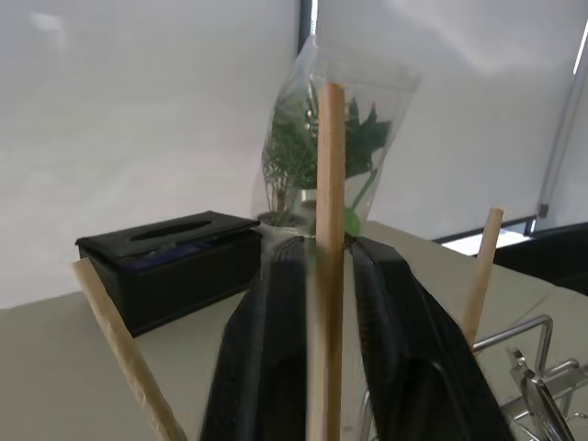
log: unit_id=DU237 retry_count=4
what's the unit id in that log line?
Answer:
DU237
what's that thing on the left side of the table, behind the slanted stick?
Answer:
a black box with a slot in the top, looks like a tissue box
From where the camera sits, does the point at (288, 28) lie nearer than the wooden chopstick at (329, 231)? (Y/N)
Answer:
N.
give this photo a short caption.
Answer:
a gripper reaching toward a wooden stick on a tabletop.
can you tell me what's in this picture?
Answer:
a dark two-fingered gripper is lined up with an upright wooden stick over a table, with other wooden sticks, a black box, a metal wire rack and a plant in clear wrapping around it.
